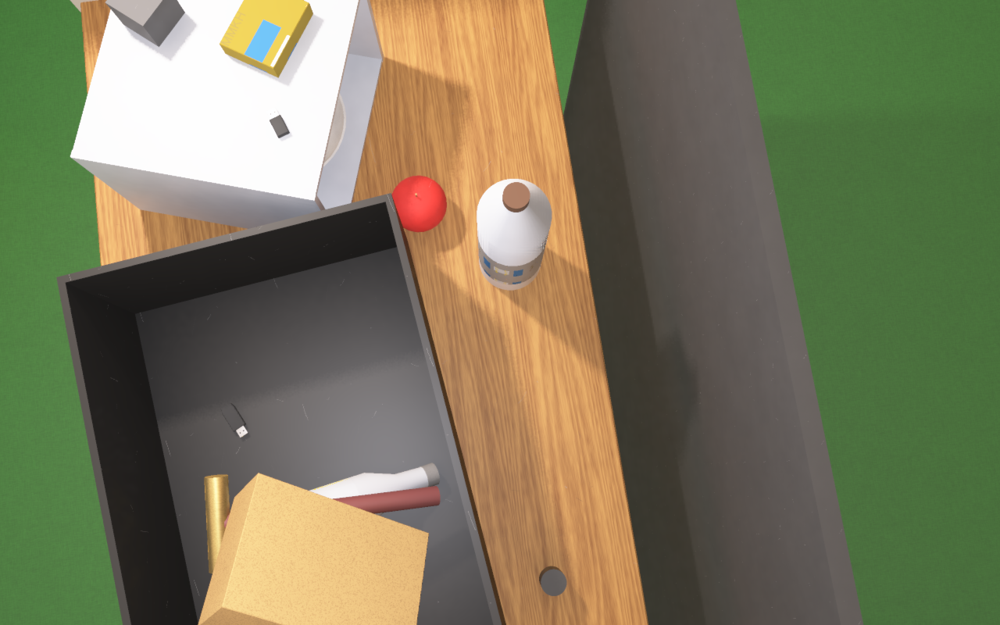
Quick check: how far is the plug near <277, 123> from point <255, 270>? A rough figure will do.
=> About 226 mm.
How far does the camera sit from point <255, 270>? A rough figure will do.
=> About 1246 mm from the camera.
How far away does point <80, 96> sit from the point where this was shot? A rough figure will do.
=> Roughly 2275 mm.
